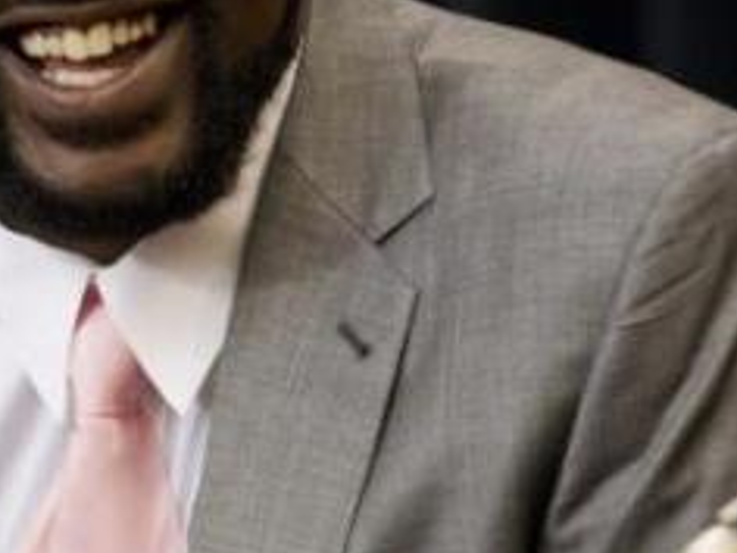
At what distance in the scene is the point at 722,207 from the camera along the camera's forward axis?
5387mm

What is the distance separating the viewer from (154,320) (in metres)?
5.75

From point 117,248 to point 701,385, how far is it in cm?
70

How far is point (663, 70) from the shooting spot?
281 inches

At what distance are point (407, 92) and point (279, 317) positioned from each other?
0.82 feet

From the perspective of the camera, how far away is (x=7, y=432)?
5.91 metres

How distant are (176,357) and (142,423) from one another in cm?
5

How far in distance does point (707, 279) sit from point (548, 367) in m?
0.13

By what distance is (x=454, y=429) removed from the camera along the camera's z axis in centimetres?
543

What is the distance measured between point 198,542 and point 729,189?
1.42 ft

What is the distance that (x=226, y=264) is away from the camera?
5805mm

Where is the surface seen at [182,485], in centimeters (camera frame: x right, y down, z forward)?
(-13, 15, 569)

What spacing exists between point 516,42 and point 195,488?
0.47m

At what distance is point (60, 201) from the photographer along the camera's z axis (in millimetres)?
5730

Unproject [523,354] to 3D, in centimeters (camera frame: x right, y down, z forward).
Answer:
(10, 5, 541)

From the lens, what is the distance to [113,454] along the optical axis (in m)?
5.69

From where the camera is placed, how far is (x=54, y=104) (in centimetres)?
565

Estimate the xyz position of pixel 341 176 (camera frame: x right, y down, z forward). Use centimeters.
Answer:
(-2, -7, 575)
